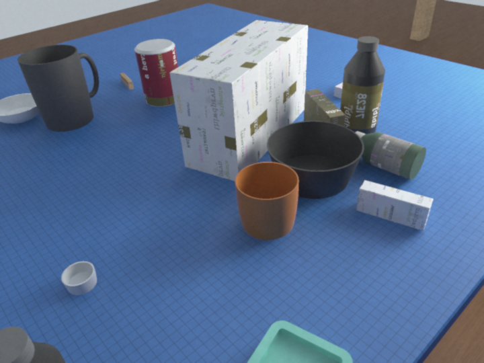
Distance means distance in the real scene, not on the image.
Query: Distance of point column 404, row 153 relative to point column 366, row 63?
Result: around 0.15 m
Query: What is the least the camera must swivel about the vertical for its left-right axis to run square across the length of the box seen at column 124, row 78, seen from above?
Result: around 28°
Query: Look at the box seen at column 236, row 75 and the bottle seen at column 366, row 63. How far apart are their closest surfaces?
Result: around 0.08 m
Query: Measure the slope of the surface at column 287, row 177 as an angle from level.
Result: around 89°
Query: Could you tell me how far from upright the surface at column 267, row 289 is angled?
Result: around 90°
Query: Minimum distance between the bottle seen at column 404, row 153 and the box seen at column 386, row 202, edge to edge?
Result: around 0.06 m
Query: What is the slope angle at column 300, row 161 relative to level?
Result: around 0°
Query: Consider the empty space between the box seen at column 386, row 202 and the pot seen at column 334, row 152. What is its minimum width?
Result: around 0.02 m
